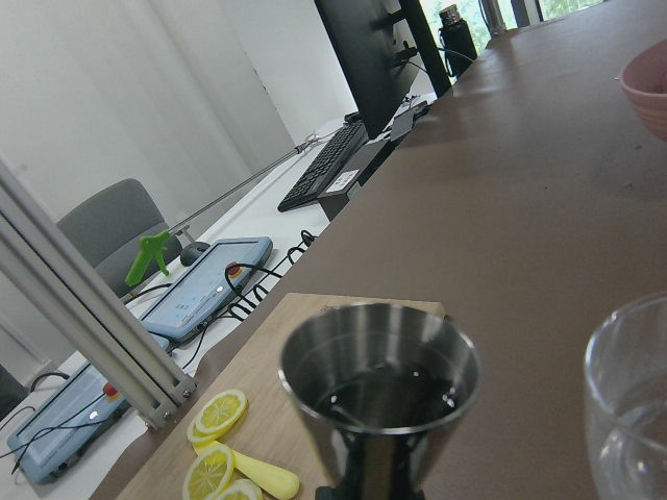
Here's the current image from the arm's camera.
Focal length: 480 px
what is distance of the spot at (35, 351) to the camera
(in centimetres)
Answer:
218.1 centimetres
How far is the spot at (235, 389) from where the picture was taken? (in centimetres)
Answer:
52.7 centimetres
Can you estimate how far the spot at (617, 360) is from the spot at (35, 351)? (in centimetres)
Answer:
250.8 centimetres
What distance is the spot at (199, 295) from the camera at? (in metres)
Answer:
1.018 metres
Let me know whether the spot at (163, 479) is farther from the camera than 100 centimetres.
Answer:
no
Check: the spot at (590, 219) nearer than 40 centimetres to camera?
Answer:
no
